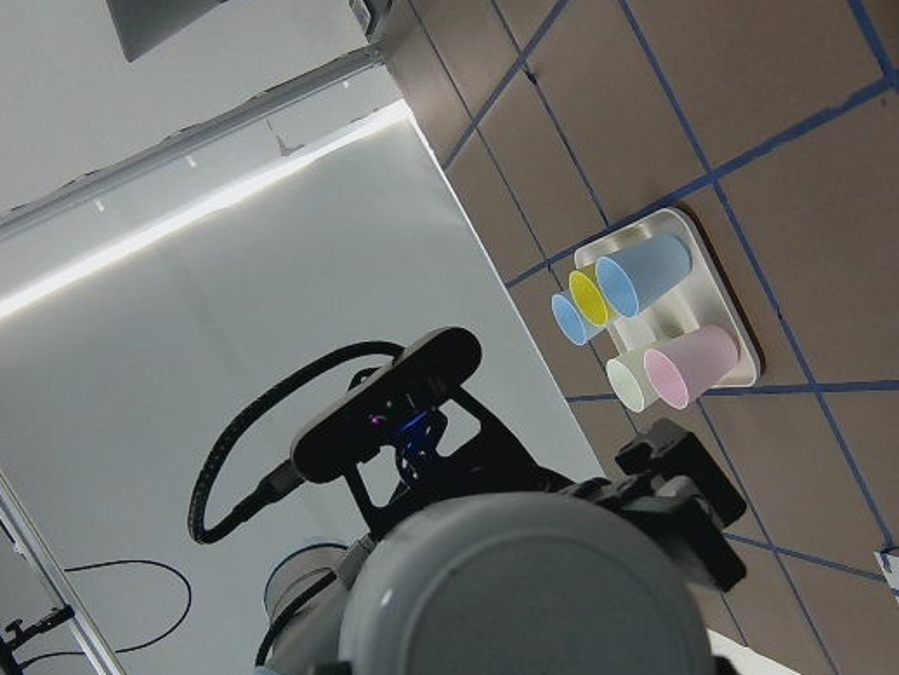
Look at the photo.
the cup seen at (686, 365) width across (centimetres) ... 6
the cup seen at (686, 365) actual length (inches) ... 4
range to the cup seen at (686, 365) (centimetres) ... 88
